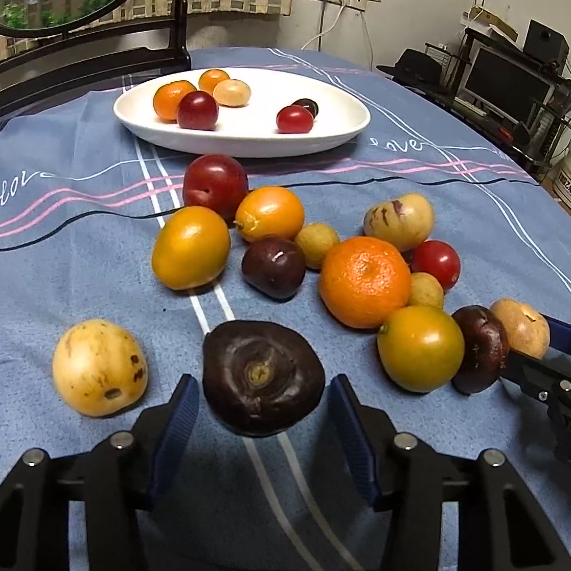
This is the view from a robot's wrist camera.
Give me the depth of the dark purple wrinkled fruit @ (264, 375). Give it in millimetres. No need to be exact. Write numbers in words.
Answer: one hundred ten millimetres
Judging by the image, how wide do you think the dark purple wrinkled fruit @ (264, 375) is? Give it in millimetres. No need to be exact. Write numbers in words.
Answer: forty-six millimetres
